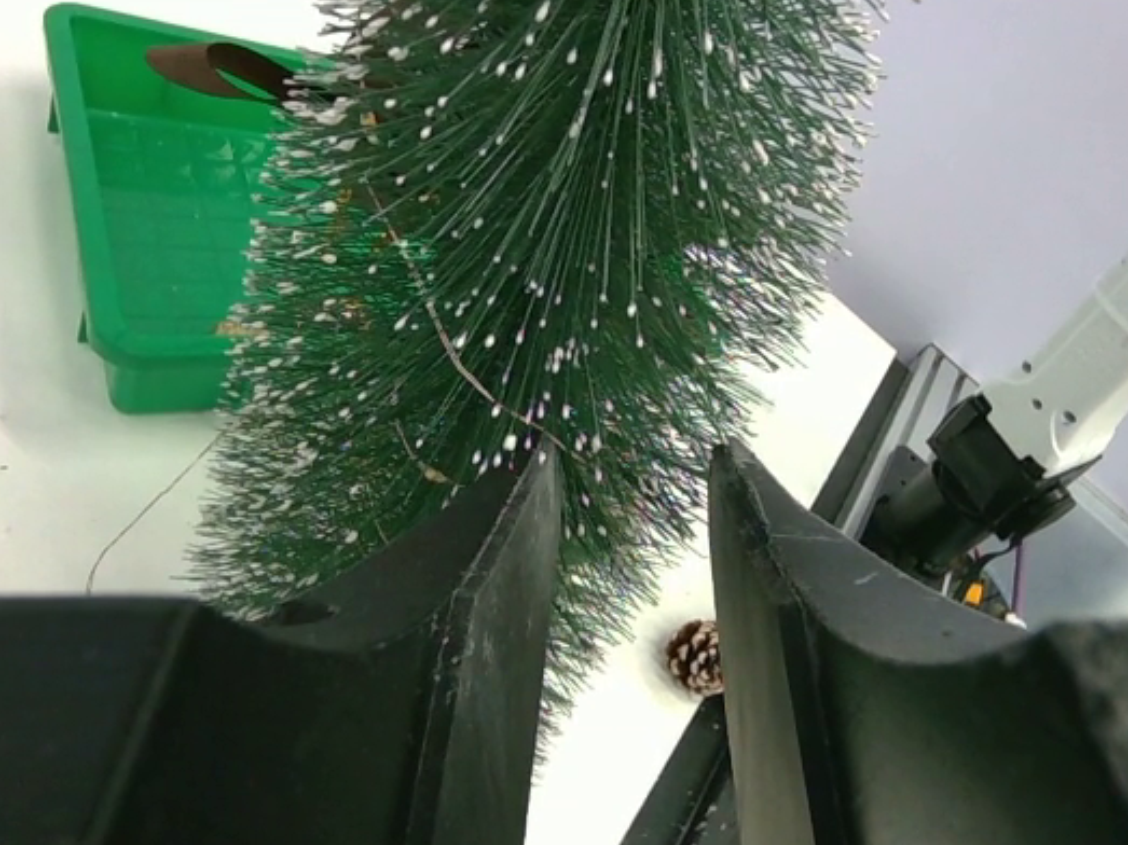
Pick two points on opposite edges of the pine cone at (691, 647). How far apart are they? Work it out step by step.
Real size ≈ 3.4 cm
Endpoints: (689, 623), (697, 692)
Size in the image = sqrt((697 - 689)^2 + (692 - 623)^2) = 69 px
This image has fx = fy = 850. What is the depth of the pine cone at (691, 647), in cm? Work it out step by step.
Depth = focal length * real size / size in the image = 850 * 3.4 / 69 = 41.9 cm
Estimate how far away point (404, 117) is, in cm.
14.2
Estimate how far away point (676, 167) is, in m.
0.143
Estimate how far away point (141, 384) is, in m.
0.360
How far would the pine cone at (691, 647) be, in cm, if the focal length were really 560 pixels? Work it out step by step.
Depth = focal length * real size / size in the image = 560 * 3.4 / 69 = 27.6 cm
